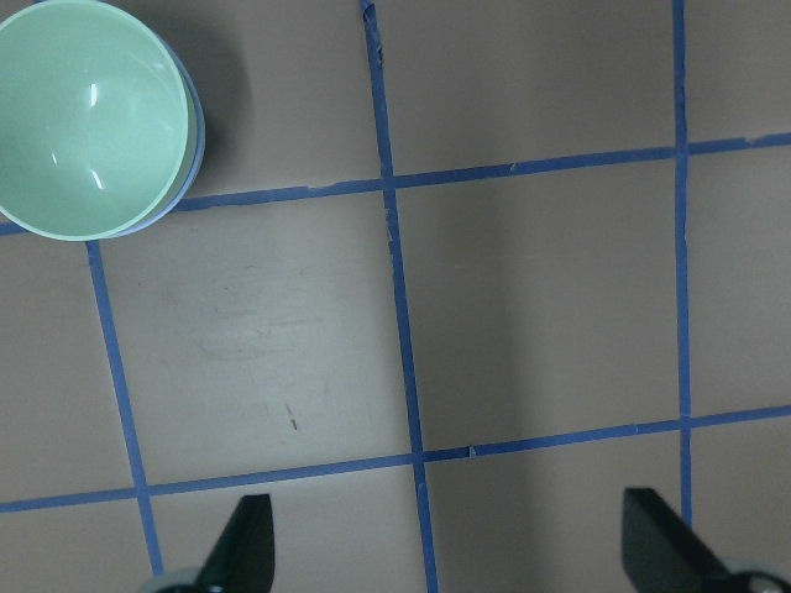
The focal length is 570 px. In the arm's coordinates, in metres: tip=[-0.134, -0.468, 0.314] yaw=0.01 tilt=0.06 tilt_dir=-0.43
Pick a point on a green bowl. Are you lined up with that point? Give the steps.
Green bowl: at (100, 132)
Where the gripper would land: (395, 314)
Offset right in the image: about -0.221 m
Offset up in the image: about 0.148 m
Image right, in the arm's axes = (cos(yaw), sin(yaw)) = (cos(0.01), sin(0.01)) = (1.000, 0.010)
Image up, in the arm's axes = (-sin(yaw), cos(yaw)) = (-0.010, 1.000)
Move = offset right * image right + offset up * image up = -0.221 * (1.000, 0.010) + 0.148 * (-0.010, 1.000) = (-0.222, 0.146) m
New position = tip + move = (-0.134, -0.468) + (-0.222, 0.146) = (-0.356, -0.322) m
Distance to move = sqrt((-0.222)^2 + 0.146^2) = 0.266 m
Lined up (within 0.02 m)? 0.266 >= 0.02, so no
